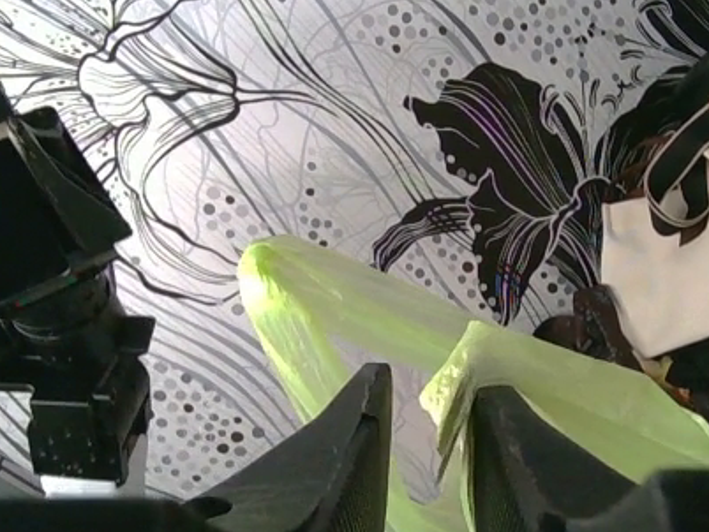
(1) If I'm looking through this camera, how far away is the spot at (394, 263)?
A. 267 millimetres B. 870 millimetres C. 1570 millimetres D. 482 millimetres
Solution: B
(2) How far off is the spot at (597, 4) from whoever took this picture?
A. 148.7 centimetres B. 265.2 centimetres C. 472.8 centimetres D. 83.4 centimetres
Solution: D
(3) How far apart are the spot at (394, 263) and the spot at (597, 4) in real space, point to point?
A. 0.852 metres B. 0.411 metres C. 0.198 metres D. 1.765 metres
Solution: B
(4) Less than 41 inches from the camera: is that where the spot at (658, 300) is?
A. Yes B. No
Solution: A
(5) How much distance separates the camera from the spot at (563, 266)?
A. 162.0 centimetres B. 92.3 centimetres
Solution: B
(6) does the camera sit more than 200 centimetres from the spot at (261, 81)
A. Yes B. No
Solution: B
